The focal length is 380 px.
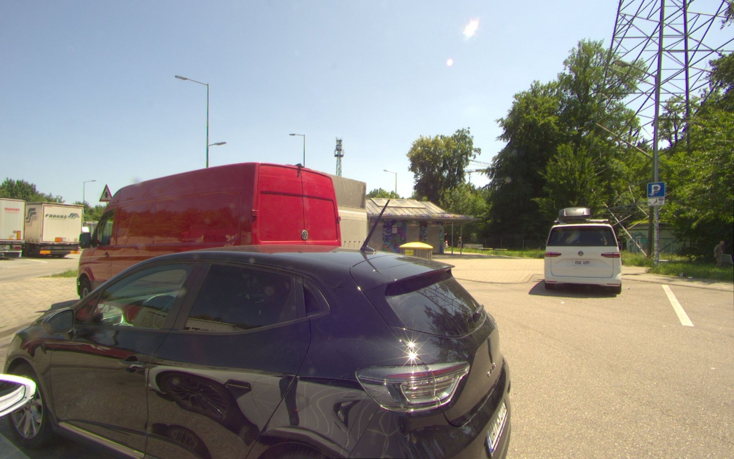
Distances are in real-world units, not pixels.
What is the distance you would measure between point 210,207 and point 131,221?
8.36ft

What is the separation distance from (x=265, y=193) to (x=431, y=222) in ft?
85.8

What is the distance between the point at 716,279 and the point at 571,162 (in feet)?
69.6

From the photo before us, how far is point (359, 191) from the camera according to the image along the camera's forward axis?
368 inches

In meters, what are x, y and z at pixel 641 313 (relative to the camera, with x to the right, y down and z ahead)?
(5.53, 1.48, 7.58)

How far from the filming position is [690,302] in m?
8.75

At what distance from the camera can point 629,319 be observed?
23.0 ft

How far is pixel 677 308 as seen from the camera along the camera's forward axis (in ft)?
26.5

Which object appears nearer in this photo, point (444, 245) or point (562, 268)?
point (562, 268)

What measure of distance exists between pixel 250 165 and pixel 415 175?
64865 mm

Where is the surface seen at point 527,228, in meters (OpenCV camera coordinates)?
(20.68, -1.01, 48.59)

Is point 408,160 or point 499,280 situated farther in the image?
point 408,160

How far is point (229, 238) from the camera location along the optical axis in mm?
5095

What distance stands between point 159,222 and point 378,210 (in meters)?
23.1

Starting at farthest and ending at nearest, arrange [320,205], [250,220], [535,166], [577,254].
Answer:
[535,166], [577,254], [320,205], [250,220]

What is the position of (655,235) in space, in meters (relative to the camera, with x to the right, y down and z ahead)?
(26.92, -0.10, 35.11)

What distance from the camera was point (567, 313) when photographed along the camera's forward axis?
7541 millimetres

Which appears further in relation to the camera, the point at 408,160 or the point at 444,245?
the point at 408,160

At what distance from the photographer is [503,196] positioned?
5010 centimetres

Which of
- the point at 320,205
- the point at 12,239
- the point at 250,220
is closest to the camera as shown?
the point at 250,220

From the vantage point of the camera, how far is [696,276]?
13804 mm

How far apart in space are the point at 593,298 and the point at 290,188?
26.9 ft

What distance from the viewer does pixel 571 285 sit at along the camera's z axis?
1023 centimetres
